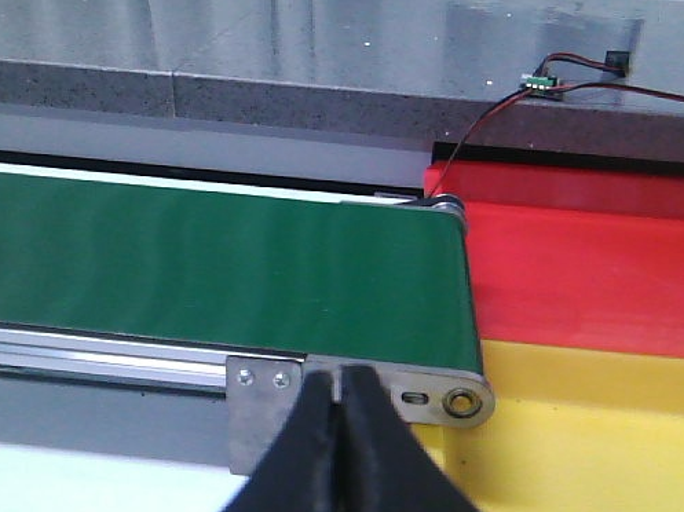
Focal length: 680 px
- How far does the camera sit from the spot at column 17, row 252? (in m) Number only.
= 0.350
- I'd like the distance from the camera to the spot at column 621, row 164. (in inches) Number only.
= 22.4
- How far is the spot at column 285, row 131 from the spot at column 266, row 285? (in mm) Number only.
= 268
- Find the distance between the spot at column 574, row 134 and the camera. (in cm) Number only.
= 53.9
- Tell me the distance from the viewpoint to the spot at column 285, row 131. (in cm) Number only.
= 57.6
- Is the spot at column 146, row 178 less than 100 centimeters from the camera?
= yes
